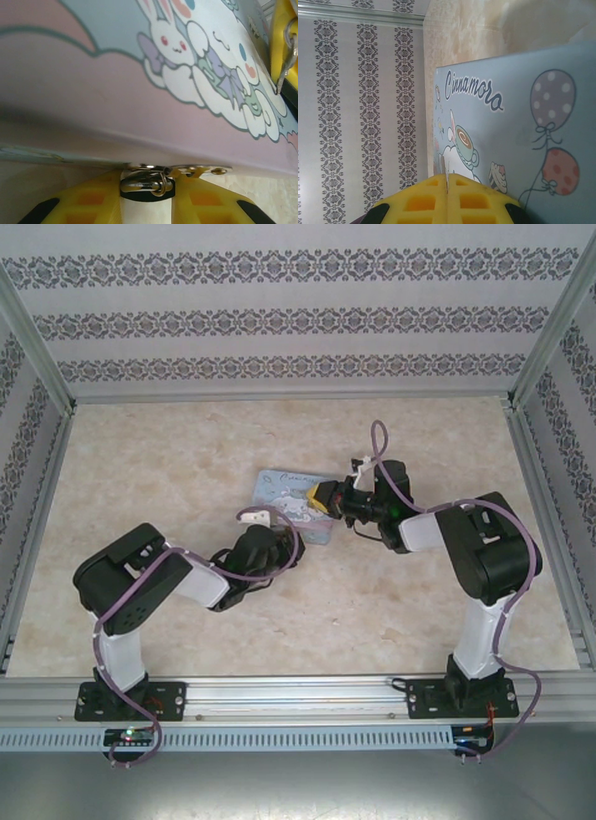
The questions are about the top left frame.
(1) Operator question: is the hasp near x=200, y=169 to the gripper's left in this view? Answer yes or no.
Solution: no
(2) What vertical offset, in the gripper frame, lies between the hasp near x=200, y=169 and the gripper's approach axis? In millimeters, please. Leave out the unit. Use signs: + is down.
Solution: -23
(3) What is the separation between the fingertips and the padlock near x=141, y=183? In millimeters, please. Leave out the unit.
Solution: 23
